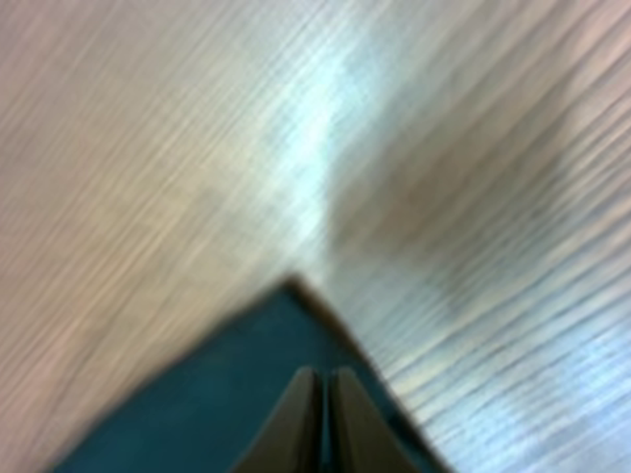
(1) What depth would a depth sensor at the camera report for pixel (393, 264)? Use cm. Reply in plain English.
Solution: I'd say 18.5cm.
(2) Tell me the distance between pixel (393, 264) and pixel (80, 122). Use cm. Reply in plain English.
Solution: 15.7cm or so.
(3) Camera distance of pixel (393, 277)? Use cm. Reply in plain English.
Solution: Approximately 18.7cm.
(4) I need to know: is pixel (65, 180) nearer the camera than pixel (285, 430) is? Write 1 for yes and 0 for no.
Solution: 0
